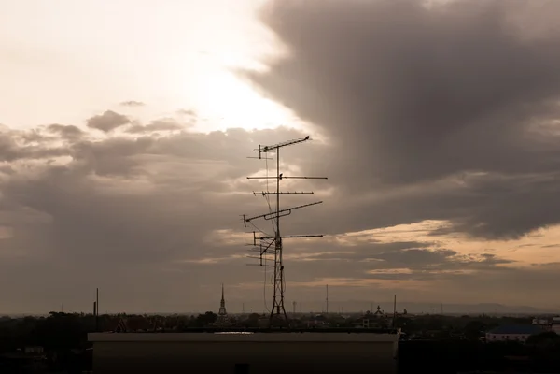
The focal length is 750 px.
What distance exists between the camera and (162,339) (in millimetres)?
23953

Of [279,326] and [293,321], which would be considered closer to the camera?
[279,326]

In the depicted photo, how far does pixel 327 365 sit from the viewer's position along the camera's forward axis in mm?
22969

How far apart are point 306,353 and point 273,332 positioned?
3313 mm

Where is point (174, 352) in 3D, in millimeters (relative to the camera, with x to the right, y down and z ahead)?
(-3328, 5205, 23719)

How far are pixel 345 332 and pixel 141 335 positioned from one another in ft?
22.9

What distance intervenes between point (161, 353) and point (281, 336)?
3904 mm

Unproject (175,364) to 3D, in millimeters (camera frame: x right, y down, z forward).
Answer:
(-3257, 5535, 23625)

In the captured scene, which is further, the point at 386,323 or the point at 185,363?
the point at 386,323

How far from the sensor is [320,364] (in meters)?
23.0

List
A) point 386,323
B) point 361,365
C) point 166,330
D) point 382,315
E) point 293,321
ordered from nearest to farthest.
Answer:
point 361,365 → point 166,330 → point 293,321 → point 386,323 → point 382,315

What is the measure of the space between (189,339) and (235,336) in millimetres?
1530

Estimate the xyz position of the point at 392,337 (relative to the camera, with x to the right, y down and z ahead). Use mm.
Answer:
(3503, 4666, 23516)

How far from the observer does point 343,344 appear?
23.0m

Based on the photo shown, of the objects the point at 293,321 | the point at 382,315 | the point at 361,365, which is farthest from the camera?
the point at 382,315

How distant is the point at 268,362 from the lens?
75.9ft

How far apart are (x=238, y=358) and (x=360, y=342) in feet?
12.4

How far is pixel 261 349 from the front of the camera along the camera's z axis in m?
23.2

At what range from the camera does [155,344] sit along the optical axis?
23938 mm

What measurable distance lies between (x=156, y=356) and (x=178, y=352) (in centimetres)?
75

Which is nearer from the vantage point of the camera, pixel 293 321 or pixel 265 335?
pixel 265 335

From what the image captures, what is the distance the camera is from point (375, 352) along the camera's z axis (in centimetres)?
2311

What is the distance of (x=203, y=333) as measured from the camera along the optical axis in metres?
25.1
